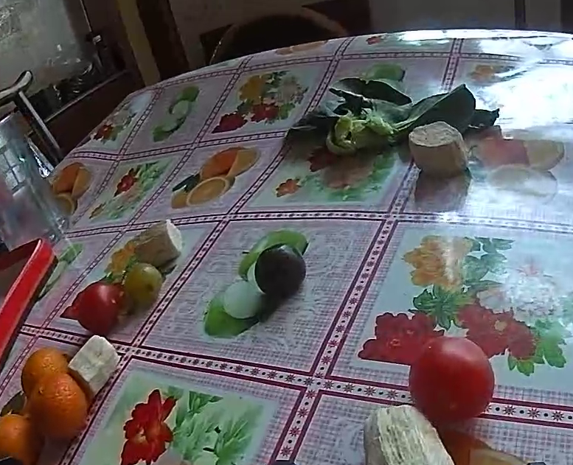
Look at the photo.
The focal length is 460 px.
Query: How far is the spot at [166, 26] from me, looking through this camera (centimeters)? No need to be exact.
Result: 174 cm
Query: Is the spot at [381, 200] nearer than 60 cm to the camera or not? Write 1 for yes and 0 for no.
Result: 1
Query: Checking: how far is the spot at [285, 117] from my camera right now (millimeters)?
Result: 433 mm
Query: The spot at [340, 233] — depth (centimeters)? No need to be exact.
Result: 27 cm
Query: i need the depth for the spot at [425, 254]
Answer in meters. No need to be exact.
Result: 0.22 m
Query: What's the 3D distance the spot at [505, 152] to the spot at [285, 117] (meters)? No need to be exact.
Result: 0.22 m
